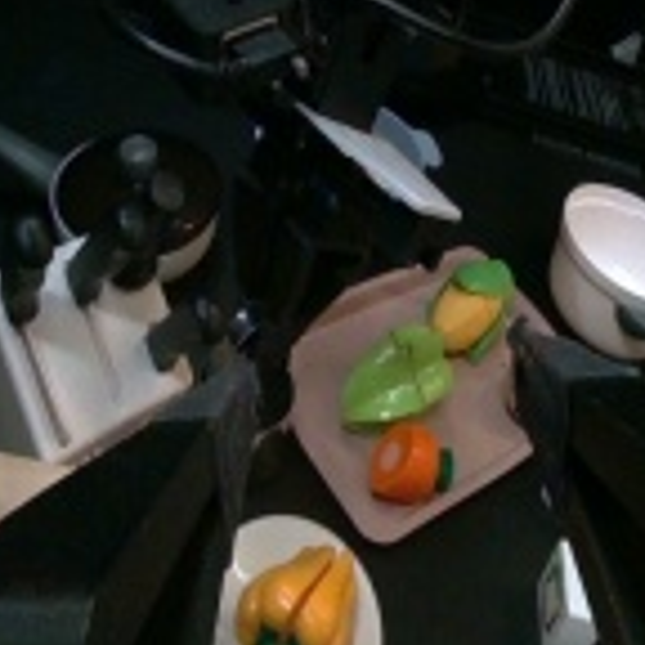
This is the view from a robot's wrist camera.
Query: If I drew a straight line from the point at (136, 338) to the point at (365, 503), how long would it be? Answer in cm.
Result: 15.6
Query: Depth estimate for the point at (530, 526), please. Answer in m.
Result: 0.412
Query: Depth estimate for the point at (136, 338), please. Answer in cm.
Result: 30.0
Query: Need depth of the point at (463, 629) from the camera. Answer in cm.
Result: 36.9
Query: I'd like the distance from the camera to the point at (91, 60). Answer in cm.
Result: 62.0
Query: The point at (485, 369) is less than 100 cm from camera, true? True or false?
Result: true
